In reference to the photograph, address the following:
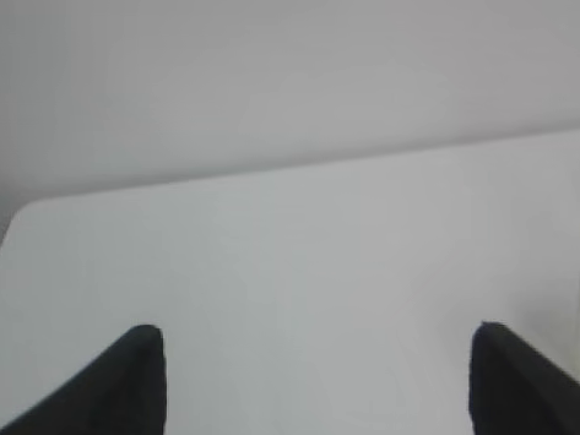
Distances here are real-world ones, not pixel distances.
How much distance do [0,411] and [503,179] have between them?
0.527 m

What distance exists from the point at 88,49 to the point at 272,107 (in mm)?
199

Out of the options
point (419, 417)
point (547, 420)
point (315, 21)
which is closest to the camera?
point (547, 420)

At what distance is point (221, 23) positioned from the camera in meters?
0.612

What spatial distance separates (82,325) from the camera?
1.783 ft

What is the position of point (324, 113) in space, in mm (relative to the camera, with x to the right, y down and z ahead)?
(40, -121, 694)

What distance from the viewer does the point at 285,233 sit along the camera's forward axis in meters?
0.618

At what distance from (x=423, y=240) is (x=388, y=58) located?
0.692ft

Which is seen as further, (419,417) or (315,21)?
(315,21)

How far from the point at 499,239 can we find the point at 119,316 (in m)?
0.363

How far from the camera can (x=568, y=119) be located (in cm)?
74.3

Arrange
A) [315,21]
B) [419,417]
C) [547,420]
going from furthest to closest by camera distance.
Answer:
[315,21]
[419,417]
[547,420]

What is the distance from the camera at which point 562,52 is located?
68.0cm

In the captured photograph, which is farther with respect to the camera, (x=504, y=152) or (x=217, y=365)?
(x=504, y=152)

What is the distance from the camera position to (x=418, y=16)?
2.070ft

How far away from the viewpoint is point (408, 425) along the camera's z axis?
0.436 m

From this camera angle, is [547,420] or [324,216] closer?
[547,420]

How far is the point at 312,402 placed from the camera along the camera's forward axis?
45.8 cm

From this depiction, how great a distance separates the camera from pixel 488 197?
0.634 meters

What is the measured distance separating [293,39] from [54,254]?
0.331 meters

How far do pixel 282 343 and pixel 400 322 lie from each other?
3.99 inches

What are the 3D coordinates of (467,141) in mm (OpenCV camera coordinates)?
(222, -95, 748)

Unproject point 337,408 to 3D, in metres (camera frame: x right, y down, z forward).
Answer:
(0.036, 0.143, 0.453)
